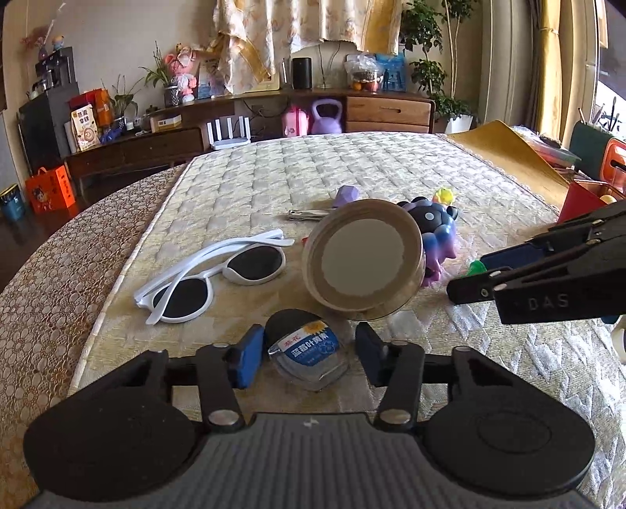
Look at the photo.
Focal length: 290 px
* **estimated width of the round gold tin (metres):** 0.08
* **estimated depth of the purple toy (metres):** 0.18
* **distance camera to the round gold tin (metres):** 0.17
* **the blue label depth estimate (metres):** 0.14
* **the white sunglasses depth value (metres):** 0.19
